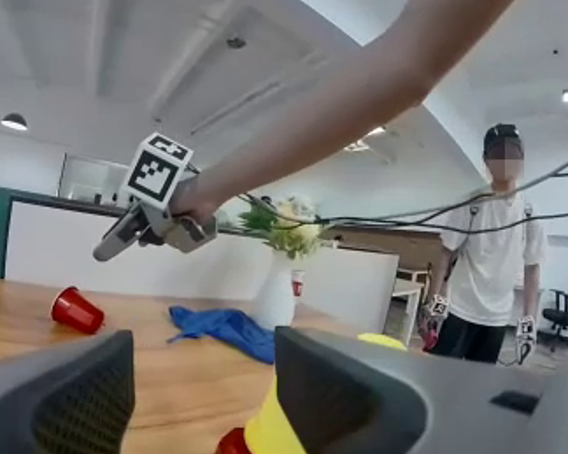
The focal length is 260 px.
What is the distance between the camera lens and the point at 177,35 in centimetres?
272.7

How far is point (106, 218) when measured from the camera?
56.4 cm

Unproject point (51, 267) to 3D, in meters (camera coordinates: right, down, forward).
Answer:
(-0.557, 0.115, 0.482)

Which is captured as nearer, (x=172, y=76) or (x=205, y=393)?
(x=205, y=393)

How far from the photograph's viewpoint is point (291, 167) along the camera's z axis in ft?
1.053

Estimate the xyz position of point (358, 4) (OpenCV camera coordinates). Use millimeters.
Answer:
(579, -1409, 1435)

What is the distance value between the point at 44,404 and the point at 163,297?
28.37 inches

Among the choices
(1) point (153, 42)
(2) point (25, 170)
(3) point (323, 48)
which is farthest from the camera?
(2) point (25, 170)

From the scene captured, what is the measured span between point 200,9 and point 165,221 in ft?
10.687

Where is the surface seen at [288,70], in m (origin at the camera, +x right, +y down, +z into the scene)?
(0.159, -2.202, 3.464)

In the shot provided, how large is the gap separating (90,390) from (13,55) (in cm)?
548.2

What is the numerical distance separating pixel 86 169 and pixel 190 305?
18.160ft

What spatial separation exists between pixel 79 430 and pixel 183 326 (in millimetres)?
503

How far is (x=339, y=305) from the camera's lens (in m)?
1.206

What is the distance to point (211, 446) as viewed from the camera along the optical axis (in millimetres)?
237

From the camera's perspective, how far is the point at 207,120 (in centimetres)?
495.4

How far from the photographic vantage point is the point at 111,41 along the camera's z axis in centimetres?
264.8

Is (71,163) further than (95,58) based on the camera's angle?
Yes

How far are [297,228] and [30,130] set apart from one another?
5.699 meters

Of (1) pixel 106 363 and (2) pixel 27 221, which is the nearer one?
(1) pixel 106 363

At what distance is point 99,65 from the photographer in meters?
3.144

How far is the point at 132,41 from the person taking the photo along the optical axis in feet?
8.916

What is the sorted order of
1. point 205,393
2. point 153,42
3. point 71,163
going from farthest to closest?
point 71,163 → point 153,42 → point 205,393
